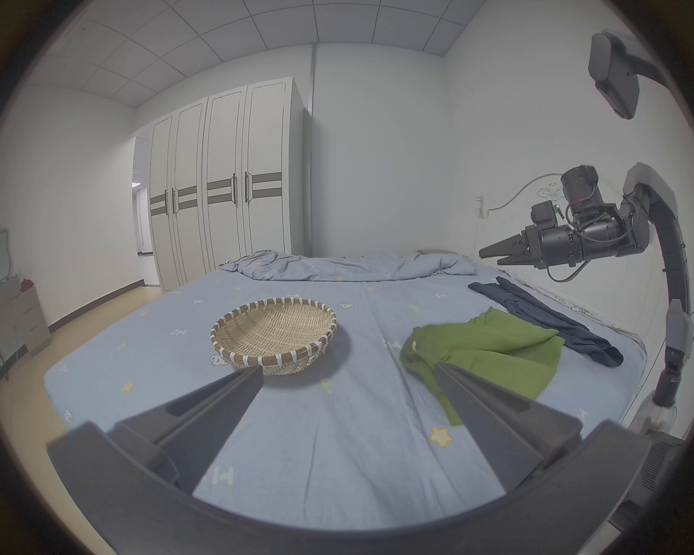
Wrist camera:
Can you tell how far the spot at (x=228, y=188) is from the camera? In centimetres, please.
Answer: approximately 124.7 cm
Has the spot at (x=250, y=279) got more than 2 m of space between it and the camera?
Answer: no
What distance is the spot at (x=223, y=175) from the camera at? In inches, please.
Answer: approximately 47.8 in
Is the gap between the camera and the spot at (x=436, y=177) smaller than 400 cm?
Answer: yes
